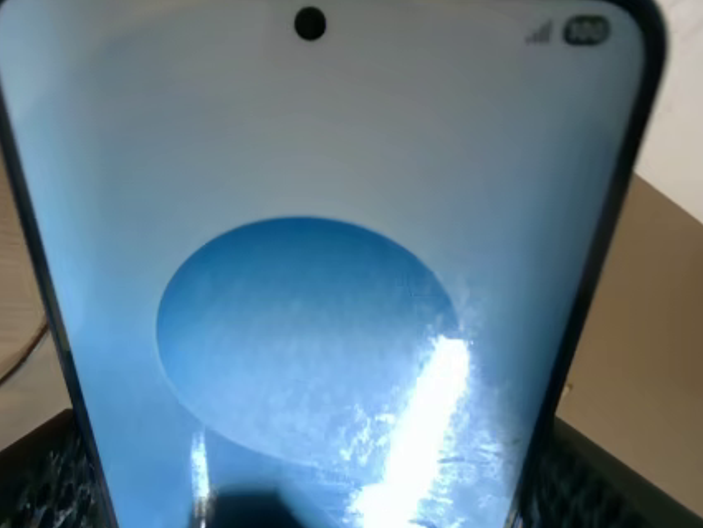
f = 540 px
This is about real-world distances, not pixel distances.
Operator: Please determine how far apart the spot at pixel (27,38) and the spot at pixel (88,307) are.
Robot: 0.035 m
Operator: Along the viewing direction, how far away is the spot at pixel (268,442)?
Robot: 0.084 m
Operator: Give me the direct distance from the spot at pixel (621,383) to the spot at pixel (437,260).
Robot: 0.824 m
